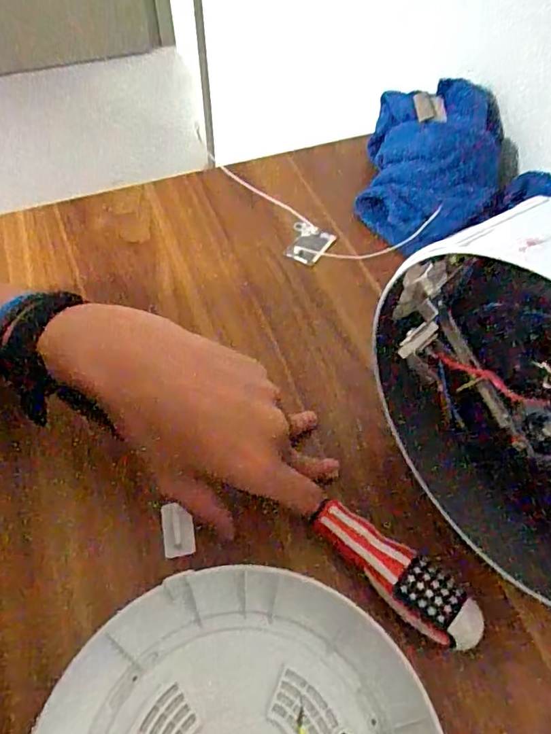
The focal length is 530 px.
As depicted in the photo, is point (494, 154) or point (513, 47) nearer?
point (494, 154)

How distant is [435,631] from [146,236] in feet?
1.504

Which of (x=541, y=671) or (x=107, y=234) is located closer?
(x=541, y=671)

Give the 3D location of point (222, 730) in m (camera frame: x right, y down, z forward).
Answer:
(-0.029, 0.199, 0.290)

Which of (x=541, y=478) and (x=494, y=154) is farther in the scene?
(x=494, y=154)

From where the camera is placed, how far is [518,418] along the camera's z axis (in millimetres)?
294

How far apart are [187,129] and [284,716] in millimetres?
475

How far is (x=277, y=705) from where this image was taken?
0.953 ft

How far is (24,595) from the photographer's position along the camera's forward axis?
0.342 metres

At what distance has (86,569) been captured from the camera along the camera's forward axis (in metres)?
0.353

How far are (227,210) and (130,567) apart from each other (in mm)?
356

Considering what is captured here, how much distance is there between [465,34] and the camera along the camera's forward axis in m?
0.554

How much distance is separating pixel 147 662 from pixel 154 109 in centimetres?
43.2

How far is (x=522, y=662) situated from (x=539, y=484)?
0.365ft

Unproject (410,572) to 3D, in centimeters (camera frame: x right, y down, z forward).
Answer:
(7.8, 11.9, 30.7)

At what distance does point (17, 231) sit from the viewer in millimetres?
555

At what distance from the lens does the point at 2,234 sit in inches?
21.74

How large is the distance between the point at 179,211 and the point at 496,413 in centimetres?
39.8

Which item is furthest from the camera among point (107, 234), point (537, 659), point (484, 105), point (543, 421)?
point (107, 234)

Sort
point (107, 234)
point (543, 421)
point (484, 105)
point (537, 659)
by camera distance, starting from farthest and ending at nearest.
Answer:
1. point (107, 234)
2. point (484, 105)
3. point (537, 659)
4. point (543, 421)

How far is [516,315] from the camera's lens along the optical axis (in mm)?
252

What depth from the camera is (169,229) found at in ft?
1.857

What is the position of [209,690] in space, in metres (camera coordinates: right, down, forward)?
(-0.037, 0.183, 0.300)
